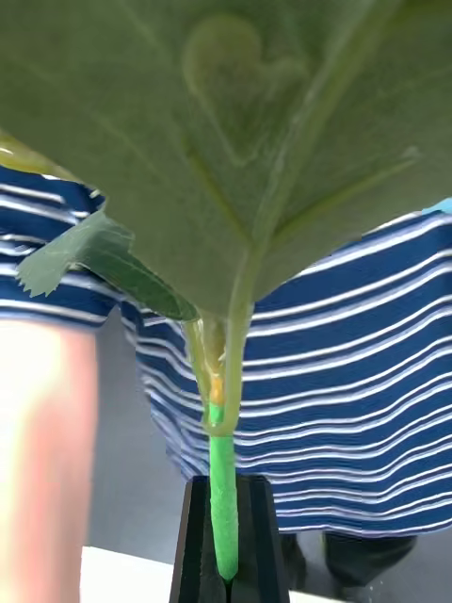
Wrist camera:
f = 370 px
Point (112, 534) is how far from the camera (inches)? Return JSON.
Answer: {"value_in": 20.4}
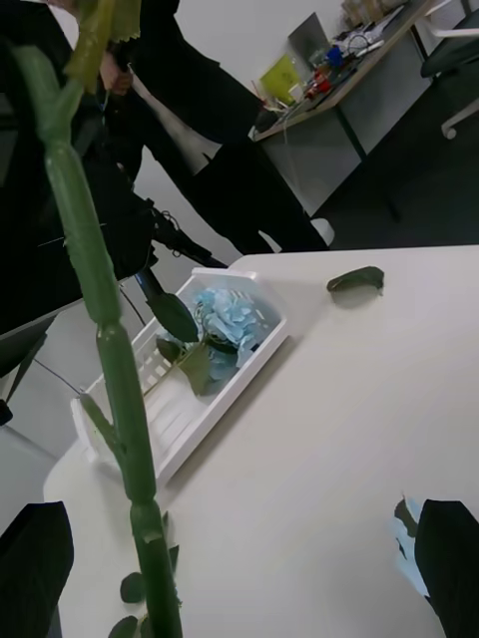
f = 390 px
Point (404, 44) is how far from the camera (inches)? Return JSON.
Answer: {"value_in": 105.3}
